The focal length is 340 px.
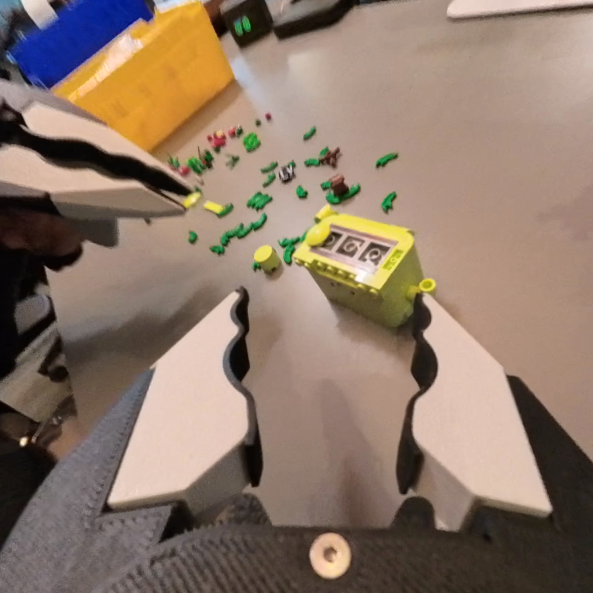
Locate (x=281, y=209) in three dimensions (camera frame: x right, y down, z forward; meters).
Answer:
(-0.011, -0.075, 0.312)

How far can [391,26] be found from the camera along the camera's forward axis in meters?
0.435

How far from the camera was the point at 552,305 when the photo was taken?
15.1 cm

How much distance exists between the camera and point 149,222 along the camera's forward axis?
0.427 metres

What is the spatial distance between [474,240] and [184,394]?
0.600 ft

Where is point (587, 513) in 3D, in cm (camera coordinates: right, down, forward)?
(5.1, 3.8, 5.1)

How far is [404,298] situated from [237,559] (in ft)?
0.484

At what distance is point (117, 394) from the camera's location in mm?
268

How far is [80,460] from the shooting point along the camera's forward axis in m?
0.070

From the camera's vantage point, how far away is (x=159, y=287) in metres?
0.332

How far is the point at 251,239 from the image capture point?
30.7 cm

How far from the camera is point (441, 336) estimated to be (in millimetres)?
98

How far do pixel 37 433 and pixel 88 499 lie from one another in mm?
347

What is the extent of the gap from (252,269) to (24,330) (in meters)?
0.309

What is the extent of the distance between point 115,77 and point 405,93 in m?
0.403

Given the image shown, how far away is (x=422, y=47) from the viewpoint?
36.6cm

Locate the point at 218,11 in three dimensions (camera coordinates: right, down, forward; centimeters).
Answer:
(-16.3, -62.8, 83.0)
